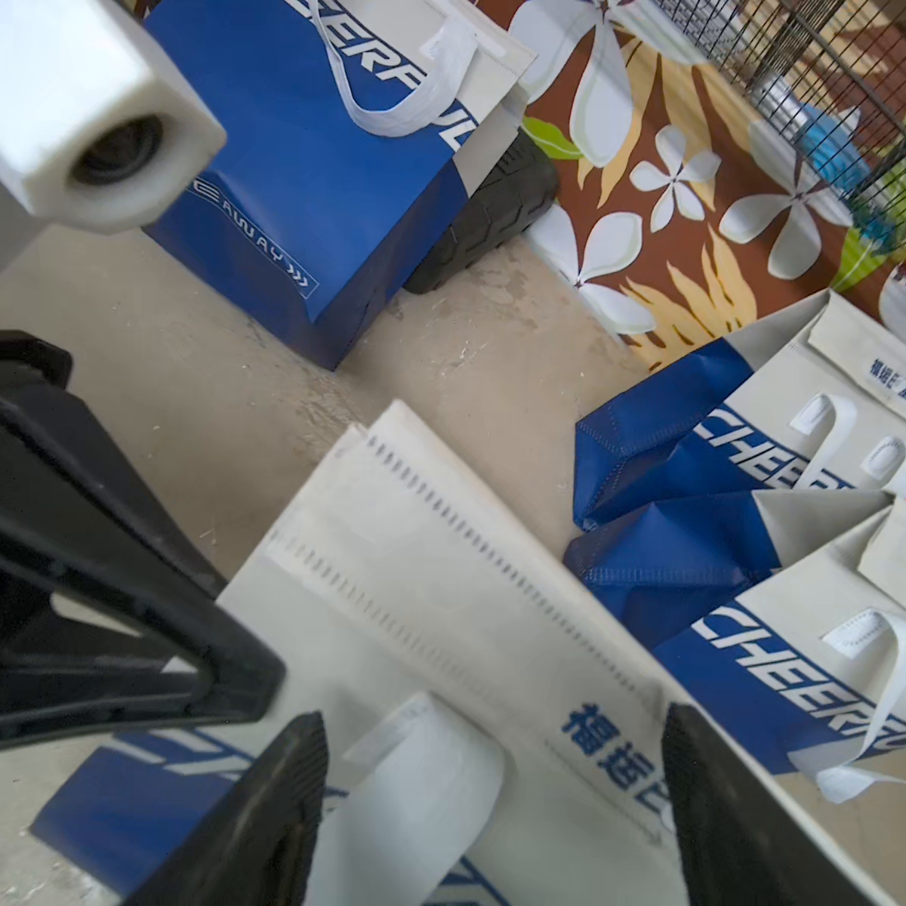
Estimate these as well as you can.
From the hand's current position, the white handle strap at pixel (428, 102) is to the left.
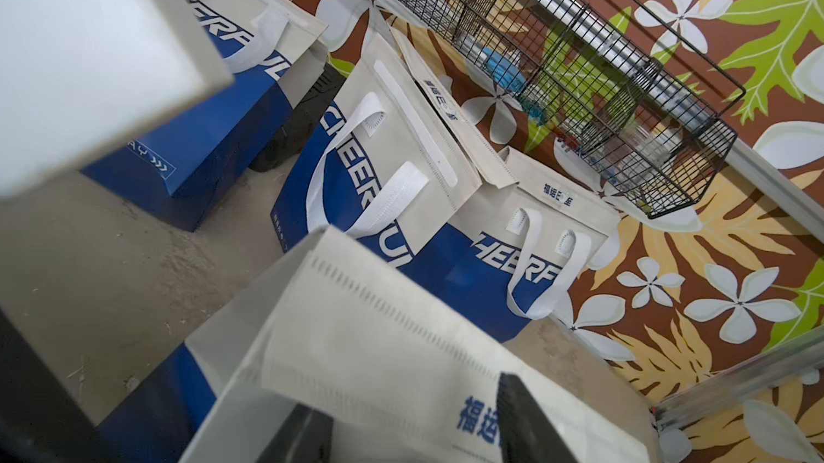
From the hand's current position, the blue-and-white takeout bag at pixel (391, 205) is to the left.
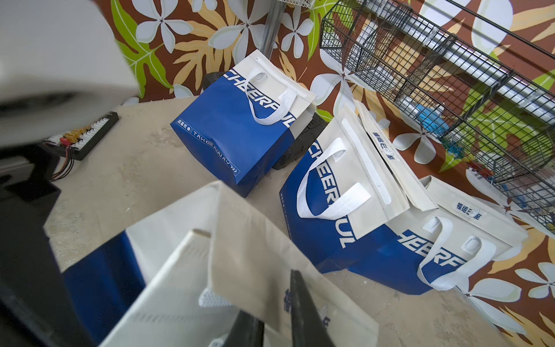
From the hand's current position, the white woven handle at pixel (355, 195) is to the right.
